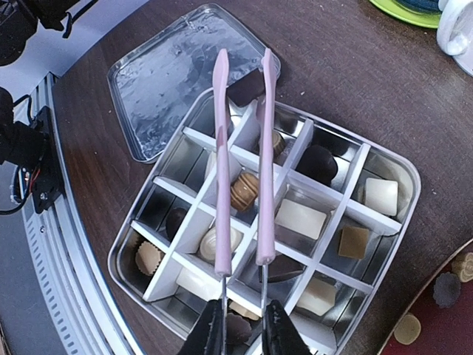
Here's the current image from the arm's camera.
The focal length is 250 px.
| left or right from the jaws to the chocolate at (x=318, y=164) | right |
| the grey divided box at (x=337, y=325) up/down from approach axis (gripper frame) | down: 8.7 centimetres |
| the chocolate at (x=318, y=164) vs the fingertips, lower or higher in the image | higher |
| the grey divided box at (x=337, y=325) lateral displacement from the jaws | right: 7.5 centimetres |
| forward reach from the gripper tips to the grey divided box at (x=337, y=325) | 4.0 centimetres |
